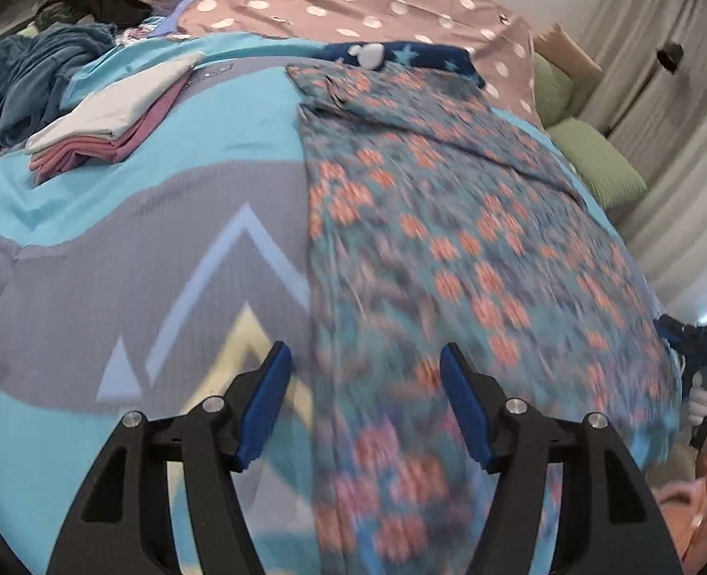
The z-distance from the camera to the floral garment at [443, 236] is 173 mm.
The extra depth of the bed at [123, 265] over the spot at pixel [142, 401] is 41 mm.
The camera is separated from the spot at pixel [125, 377] by 105 mm.
The vector from the spot at pixel [361, 418] to the bed at [123, 265] has a length of 159 mm.
Measured from the camera, the spot at pixel [361, 147] is 209 mm away.
